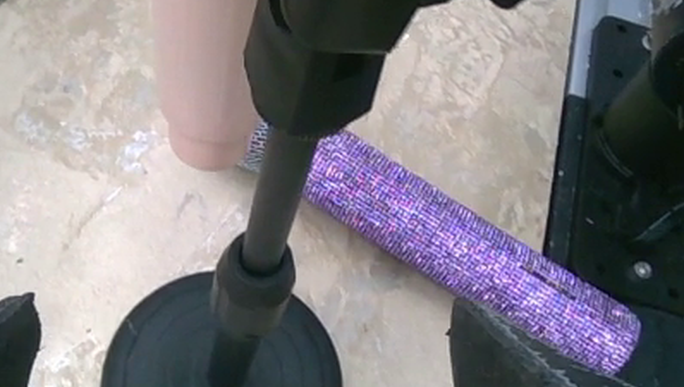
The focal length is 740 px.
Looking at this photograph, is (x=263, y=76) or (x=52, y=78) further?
(x=52, y=78)

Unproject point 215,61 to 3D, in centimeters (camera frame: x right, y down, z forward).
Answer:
(-3.0, -3.1, 17.1)

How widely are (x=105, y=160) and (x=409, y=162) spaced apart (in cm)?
16.8

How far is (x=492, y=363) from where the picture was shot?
0.403 feet

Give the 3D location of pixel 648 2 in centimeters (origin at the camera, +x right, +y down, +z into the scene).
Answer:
(21.2, -13.3, 53.1)

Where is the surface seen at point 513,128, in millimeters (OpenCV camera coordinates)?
(101, -39, 452)

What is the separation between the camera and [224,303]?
0.22m

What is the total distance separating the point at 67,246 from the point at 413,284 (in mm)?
176

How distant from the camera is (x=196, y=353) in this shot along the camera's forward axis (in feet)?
1.08

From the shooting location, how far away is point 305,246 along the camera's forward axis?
1.260ft

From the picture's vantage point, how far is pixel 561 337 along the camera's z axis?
14.06 inches

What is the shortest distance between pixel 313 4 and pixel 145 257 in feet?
0.98

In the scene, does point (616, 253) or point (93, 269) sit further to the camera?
point (616, 253)

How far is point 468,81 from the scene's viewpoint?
1.522ft

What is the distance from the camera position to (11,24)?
41.3cm

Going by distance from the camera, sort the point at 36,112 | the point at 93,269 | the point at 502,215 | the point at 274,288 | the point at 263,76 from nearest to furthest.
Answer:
the point at 263,76 → the point at 274,288 → the point at 93,269 → the point at 36,112 → the point at 502,215

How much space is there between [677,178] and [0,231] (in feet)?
1.18

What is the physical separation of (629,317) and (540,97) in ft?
0.53

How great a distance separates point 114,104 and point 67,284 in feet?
0.36

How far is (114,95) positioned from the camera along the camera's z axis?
1.328ft

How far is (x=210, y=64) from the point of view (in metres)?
0.17

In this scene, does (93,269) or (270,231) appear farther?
(93,269)

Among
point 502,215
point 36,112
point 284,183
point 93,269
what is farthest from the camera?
point 502,215
